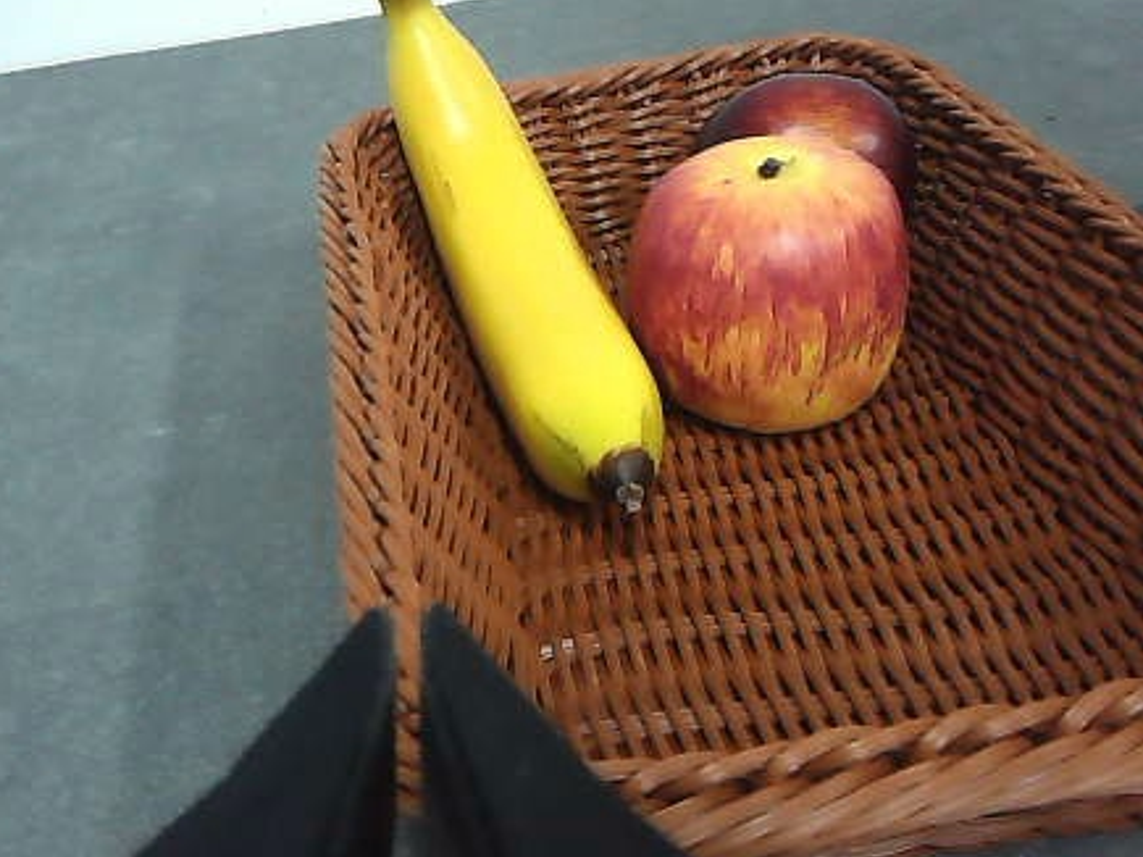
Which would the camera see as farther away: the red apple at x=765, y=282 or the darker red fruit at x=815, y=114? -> darker red fruit
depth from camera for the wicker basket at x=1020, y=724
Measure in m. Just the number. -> 0.176
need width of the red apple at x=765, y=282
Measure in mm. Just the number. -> 68
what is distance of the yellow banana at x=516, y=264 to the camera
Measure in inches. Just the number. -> 12.7
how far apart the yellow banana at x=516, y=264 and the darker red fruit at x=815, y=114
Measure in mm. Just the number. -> 94
